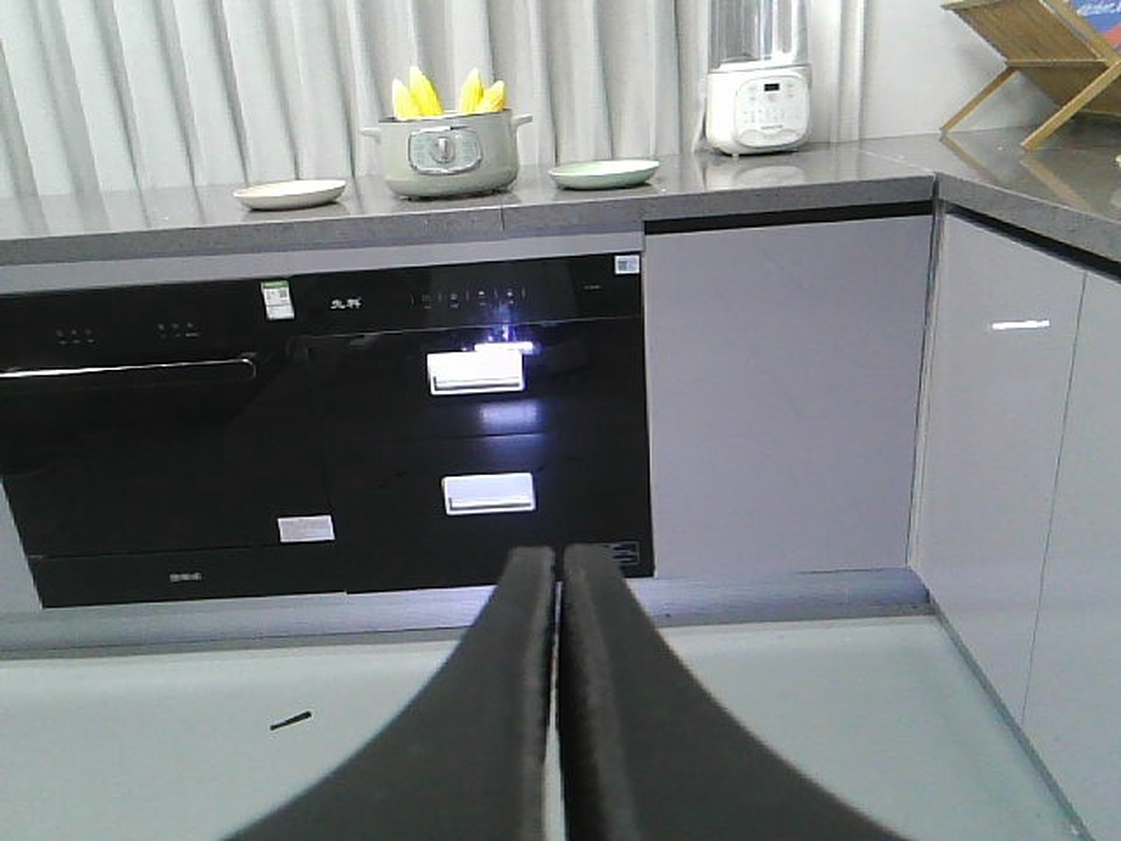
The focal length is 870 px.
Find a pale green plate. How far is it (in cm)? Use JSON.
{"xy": [605, 172], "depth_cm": 153.8}
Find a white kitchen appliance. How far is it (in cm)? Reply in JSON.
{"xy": [757, 88], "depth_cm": 171.0}
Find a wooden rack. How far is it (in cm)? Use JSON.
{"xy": [1036, 69], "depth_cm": 173.7}
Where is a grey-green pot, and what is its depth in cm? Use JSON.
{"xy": [447, 160], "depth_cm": 155.8}
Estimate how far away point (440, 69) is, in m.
1.918
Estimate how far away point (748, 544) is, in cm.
160.9
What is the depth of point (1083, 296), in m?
0.981
